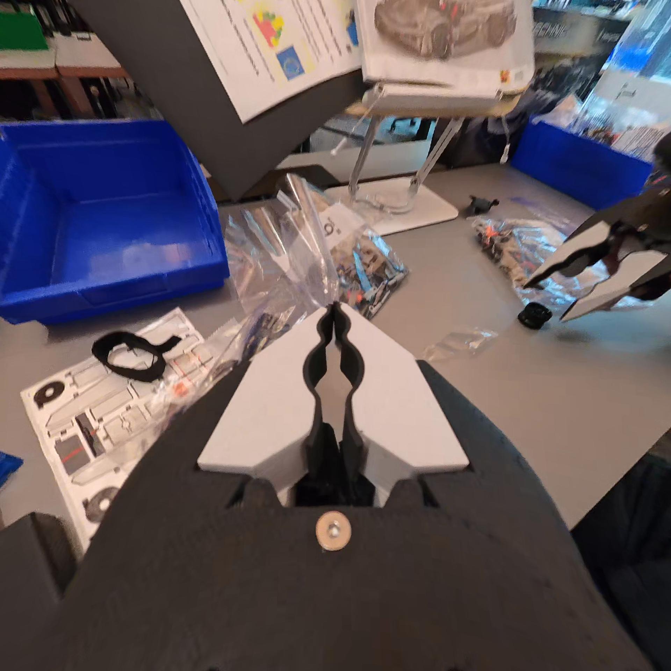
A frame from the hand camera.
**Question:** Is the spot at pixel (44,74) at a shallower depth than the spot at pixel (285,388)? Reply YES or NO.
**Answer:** NO

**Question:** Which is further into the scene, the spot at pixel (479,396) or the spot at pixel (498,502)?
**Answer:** the spot at pixel (479,396)

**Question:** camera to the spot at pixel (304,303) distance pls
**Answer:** about 166 mm

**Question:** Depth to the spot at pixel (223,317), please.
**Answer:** about 330 mm

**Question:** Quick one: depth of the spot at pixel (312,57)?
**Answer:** about 331 mm

